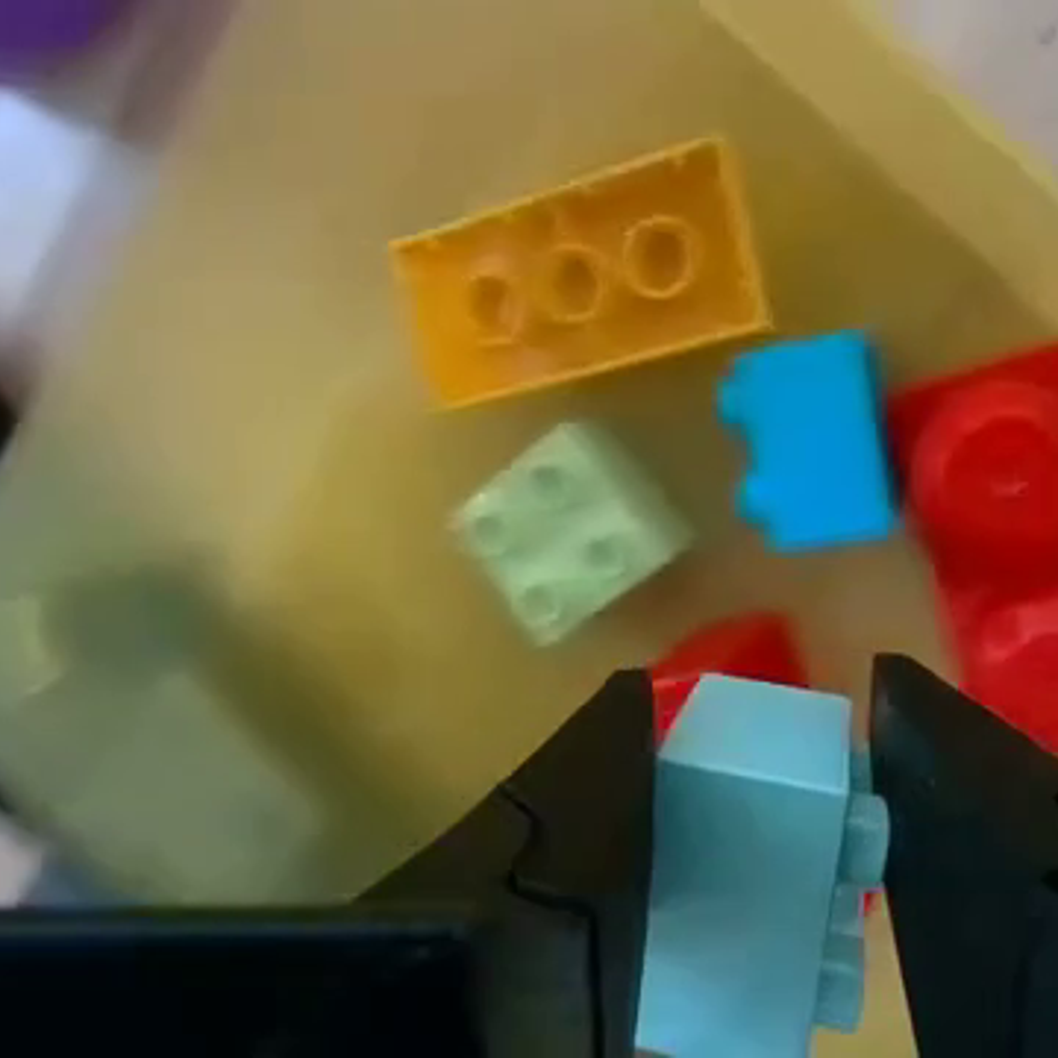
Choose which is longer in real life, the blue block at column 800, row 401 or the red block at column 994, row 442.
the red block
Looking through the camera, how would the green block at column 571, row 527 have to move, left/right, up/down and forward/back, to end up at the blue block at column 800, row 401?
right by 3.8 cm, then up by 2.0 cm, then back by 2.5 cm
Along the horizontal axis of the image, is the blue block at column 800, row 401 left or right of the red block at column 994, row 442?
left
